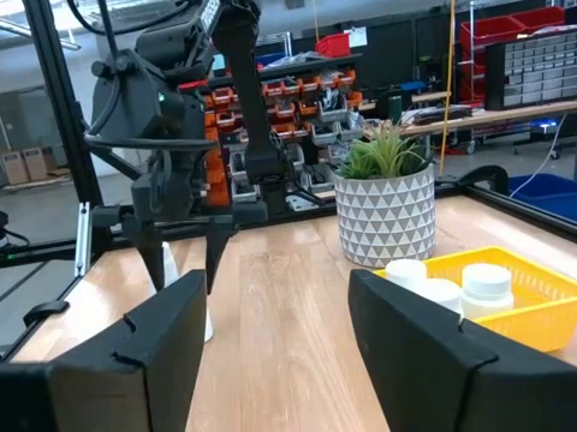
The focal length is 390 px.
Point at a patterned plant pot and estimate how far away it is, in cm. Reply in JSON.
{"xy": [385, 205], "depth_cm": 49.7}
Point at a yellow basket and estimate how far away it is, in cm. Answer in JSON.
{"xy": [540, 323], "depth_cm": 31.0}
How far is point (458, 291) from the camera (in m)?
0.319
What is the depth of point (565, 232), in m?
0.520
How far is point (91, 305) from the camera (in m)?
0.570
